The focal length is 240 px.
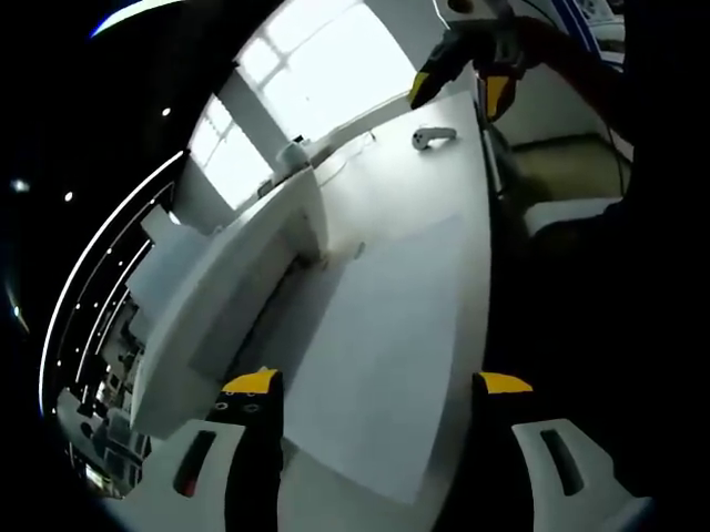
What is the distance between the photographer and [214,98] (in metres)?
2.19

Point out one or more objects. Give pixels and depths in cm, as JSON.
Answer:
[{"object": "paper", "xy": [377, 355], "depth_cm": 16.3}, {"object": "printer", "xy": [222, 299], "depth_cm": 20.1}]

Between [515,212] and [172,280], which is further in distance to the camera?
[172,280]

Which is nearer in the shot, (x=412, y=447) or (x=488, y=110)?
(x=412, y=447)

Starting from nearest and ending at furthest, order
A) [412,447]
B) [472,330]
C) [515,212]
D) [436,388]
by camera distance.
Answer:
1. [412,447]
2. [436,388]
3. [472,330]
4. [515,212]

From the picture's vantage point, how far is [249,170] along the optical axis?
3116mm

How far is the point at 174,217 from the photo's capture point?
4.70 metres

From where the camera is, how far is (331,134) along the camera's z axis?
93.17 inches

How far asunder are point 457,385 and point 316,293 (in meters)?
0.21

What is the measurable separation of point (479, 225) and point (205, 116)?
429.2 cm

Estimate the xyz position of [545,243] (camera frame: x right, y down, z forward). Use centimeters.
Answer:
(27.2, -3.8, 29.6)

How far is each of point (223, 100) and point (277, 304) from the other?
3.68 m

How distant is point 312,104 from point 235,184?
2.18 m

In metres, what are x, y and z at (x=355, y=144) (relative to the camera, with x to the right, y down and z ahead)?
(-0.121, -0.856, 1.477)

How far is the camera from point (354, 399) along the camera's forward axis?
145 mm

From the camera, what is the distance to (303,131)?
2.44 m

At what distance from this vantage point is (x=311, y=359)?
0.20 metres

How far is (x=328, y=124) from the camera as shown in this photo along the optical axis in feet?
7.56
